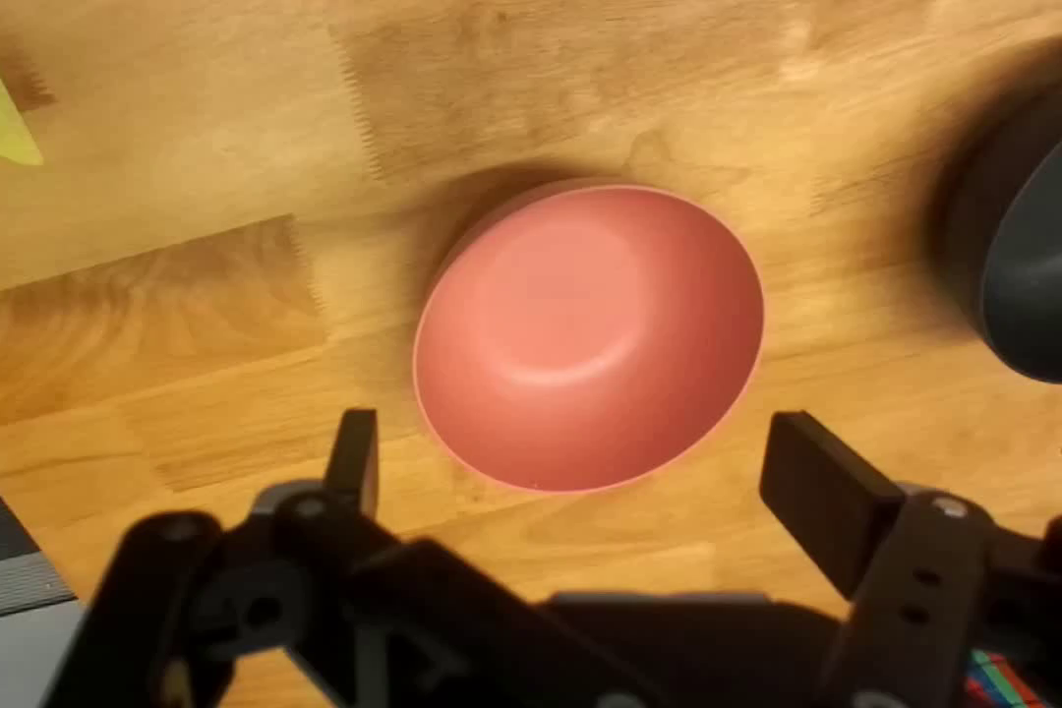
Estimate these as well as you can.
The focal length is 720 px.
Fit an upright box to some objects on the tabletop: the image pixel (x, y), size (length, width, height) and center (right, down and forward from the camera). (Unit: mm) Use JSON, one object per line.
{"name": "pink bowl", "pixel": [585, 337], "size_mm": [170, 147, 59], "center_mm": [26, -8, 391]}

